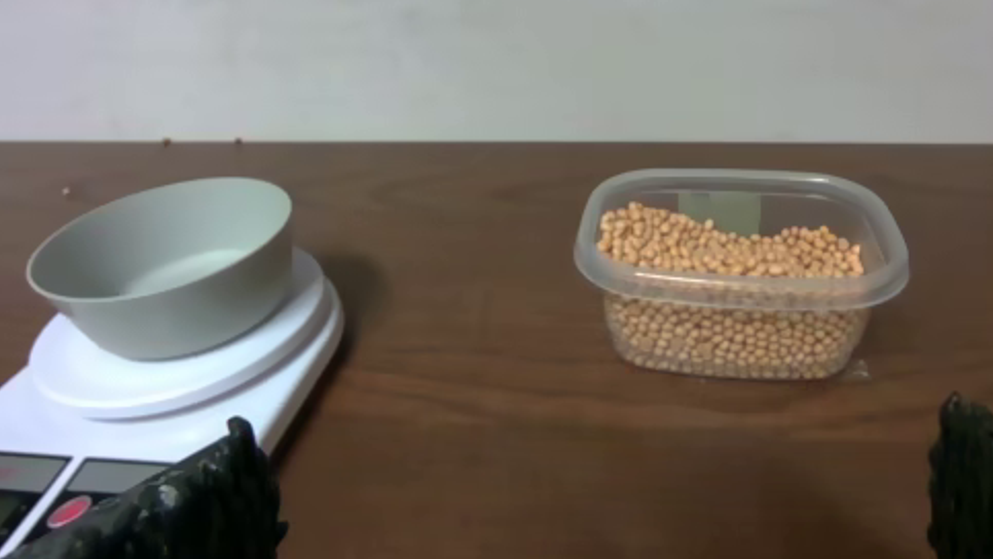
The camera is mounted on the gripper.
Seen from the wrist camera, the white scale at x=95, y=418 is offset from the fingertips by twenty-three centimetres left.
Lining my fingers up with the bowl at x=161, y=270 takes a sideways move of twenty-four centimetres left.
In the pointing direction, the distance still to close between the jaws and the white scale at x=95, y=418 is seventeen centimetres.
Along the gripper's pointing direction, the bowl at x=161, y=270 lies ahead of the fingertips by twenty-six centimetres.
